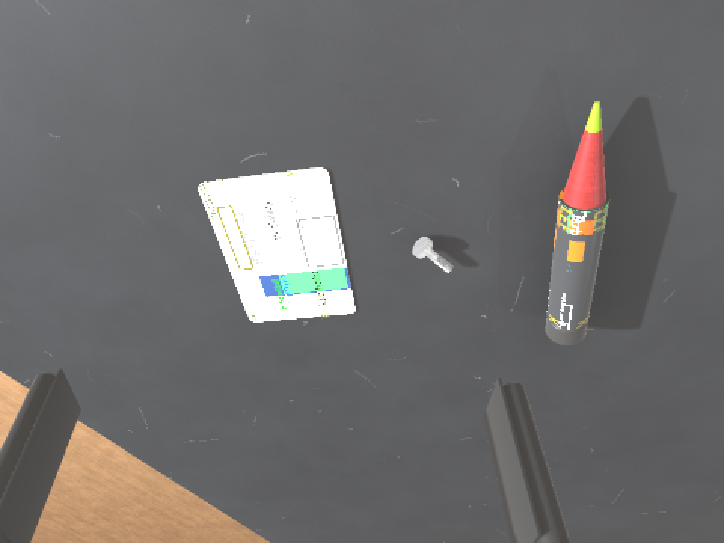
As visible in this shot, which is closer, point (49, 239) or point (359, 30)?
point (359, 30)

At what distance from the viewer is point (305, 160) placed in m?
0.22

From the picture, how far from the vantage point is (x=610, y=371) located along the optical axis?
0.32 meters

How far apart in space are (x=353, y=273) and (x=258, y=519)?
285mm

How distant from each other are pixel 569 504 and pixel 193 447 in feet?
0.91

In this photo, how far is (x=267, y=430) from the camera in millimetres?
360

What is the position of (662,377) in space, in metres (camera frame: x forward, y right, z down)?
(0.324, 0.163, 0.058)

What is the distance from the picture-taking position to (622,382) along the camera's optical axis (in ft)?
1.07

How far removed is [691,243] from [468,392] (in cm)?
13.8

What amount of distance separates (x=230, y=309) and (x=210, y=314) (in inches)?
0.43

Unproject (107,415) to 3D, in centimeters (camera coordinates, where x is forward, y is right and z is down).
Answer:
(34.8, -15.9, 9.0)

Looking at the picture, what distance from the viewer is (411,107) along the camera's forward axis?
8.19 inches

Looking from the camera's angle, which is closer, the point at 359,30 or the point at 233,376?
the point at 359,30

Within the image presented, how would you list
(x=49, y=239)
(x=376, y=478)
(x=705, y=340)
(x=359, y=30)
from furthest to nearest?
(x=376, y=478), (x=705, y=340), (x=49, y=239), (x=359, y=30)

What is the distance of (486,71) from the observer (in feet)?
0.65

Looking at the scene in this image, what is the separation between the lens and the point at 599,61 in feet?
0.65

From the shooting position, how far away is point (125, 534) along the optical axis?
245.3cm
